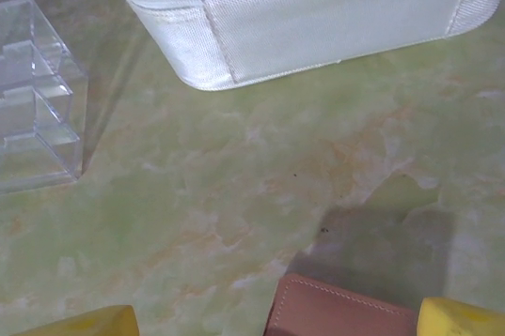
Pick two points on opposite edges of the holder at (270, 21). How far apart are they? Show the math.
Physical span ≈ 23.3 cm
Edge pixels: (141, 21), (485, 21)
Span in pixels = 485 - 141 = 344 px
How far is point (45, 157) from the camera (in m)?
0.284
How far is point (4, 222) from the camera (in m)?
0.270
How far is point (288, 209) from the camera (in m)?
0.241
